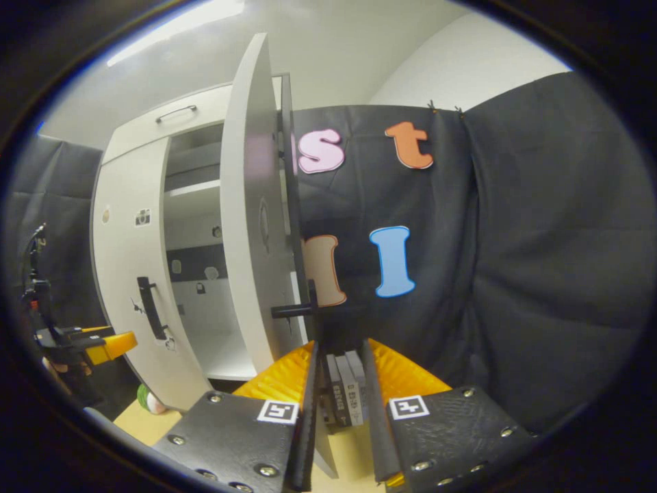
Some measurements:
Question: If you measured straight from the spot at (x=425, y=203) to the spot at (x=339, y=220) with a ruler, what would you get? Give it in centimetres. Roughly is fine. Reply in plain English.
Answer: Taking depth into account, the spot at (x=425, y=203) and the spot at (x=339, y=220) are 21 centimeters apart.

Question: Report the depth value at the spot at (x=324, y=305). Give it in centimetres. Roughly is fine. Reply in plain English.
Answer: The spot at (x=324, y=305) appears at a camera distance of 49 centimeters.

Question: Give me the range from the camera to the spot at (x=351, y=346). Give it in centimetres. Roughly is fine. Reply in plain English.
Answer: Relative to the camera, the spot at (x=351, y=346) sits at a depth of 50 centimeters.

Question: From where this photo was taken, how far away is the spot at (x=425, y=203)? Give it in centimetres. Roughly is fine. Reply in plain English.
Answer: From the viewpoint of this photo, the spot at (x=425, y=203) is 49 centimeters away.

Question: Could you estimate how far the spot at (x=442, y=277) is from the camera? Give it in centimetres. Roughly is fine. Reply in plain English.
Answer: The camera is separated from the spot at (x=442, y=277) by 48 centimeters.

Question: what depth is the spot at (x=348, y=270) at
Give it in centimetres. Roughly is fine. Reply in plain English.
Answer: The distance between the camera and the spot at (x=348, y=270) comes out to 50 centimeters.

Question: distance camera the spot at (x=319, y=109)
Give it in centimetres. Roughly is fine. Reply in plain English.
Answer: From the lens, the spot at (x=319, y=109) is about 55 centimeters away.

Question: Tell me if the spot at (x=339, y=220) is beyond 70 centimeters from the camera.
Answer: nope

